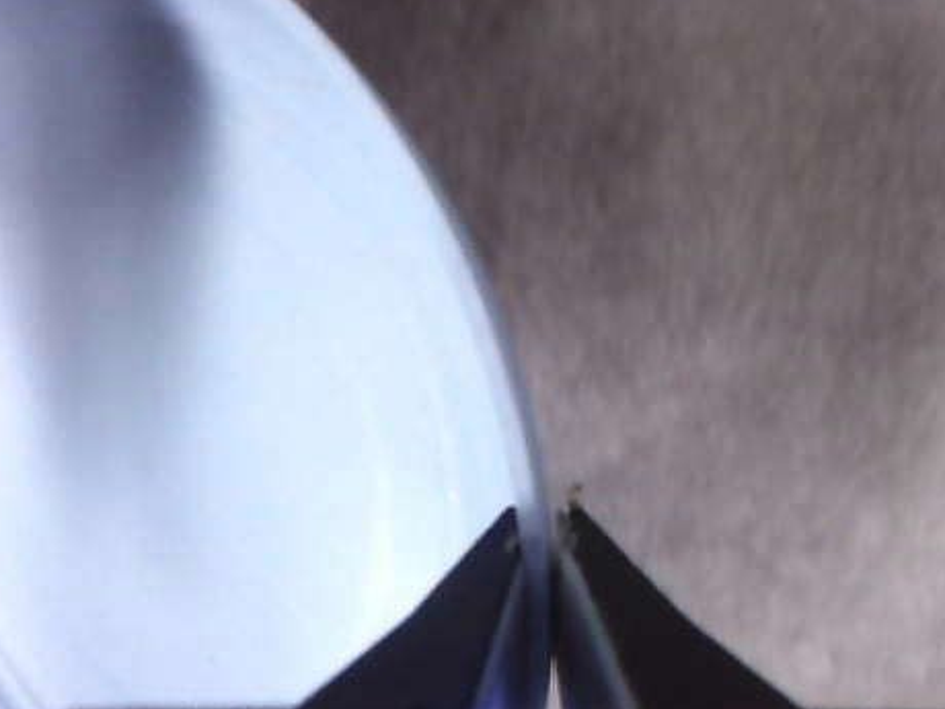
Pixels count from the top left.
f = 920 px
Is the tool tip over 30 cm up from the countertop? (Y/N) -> N.
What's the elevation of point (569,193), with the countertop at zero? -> Its height is 0.0 cm.
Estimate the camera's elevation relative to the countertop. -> The camera is at 22.0 cm.
